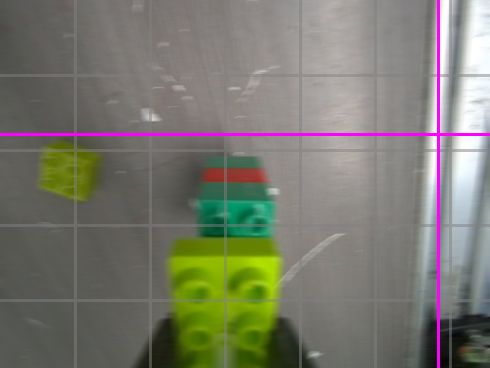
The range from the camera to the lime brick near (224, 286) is 6.9 centimeters.
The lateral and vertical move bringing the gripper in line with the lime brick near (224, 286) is 0.1 centimeters to the right and 3.5 centimeters up.
